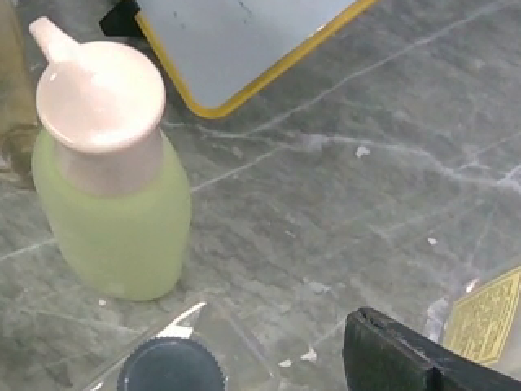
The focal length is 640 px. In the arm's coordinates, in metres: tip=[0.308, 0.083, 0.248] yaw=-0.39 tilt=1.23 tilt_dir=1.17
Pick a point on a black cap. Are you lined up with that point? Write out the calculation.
Black cap: pixel (171, 380)
Where the gripper would land if lowered straight down: (160, 358)
Error right in the picture ≈ 0.004 m
Error up in the picture ≈ -0.007 m
Picture right, in the arm's axes = (cos(yaw), sin(yaw)) = (cos(-0.39), sin(-0.39)) = (0.925, -0.380)
Picture up, in the arm's axes = (-sin(yaw), cos(yaw)) = (0.380, 0.925)
Move = error right × picture right + error up × picture up = 0.004 × (0.925, -0.380) + (-0.007) × (0.380, 0.925) = (0.001, -0.008) m
Target = tip + move = (0.308, 0.083) + (0.001, -0.008) = (0.309, 0.075) m
Length of the move = √(0.001² + (-0.008)²) = 0.008 m
Lined up (within 0.02 m)? 0.008 < 0.02, so yes
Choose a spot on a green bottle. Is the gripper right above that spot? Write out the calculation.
Green bottle: pixel (109, 180)
Where the gripper would land if lowered straight down: (160, 358)
Error right in the picture ≈ -0.021 m
Error up in the picture ≈ 0.075 m
Picture right, in the arm's axes = (cos(yaw), sin(yaw)) = (cos(-0.39), sin(-0.39)) = (0.925, -0.380)
Picture up, in the arm's axes = (-sin(yaw), cos(yaw)) = (0.380, 0.925)
Move = error right × picture right + error up × picture up = -0.021 × (0.925, -0.380) + 0.075 × (0.380, 0.925) = (0.009, 0.077) m
Target = tip + move = (0.308, 0.083) + (0.009, 0.077) = (0.317, 0.160) m
Length of the move = √(0.009² + 0.077²) = 0.078 m
Lined up (within 0.02 m)? 0.078 ≥ 0.02, so no
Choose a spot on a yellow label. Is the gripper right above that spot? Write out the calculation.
Yellow label: pixel (482, 318)
Where the gripper would land if lowered straight down: (160, 358)
Error right in the picture ≈ 0.160 m
Error up in the picture ≈ 0.035 m
Picture right, in the arm's axes = (cos(yaw), sin(yaw)) = (cos(-0.39), sin(-0.39)) = (0.925, -0.380)
Picture up, in the arm's axes = (-sin(yaw), cos(yaw)) = (0.380, 0.925)
Move = error right × picture right + error up × picture up = 0.160 × (0.925, -0.380) + 0.035 × (0.380, 0.925) = (0.161, -0.028) m
Target = tip + move = (0.308, 0.083) + (0.161, -0.028) = (0.469, 0.055) m
Length of the move = √(0.161² + (-0.028)²) = 0.163 m
Lined up (within 0.02 m)? 0.163 ≥ 0.02, so no
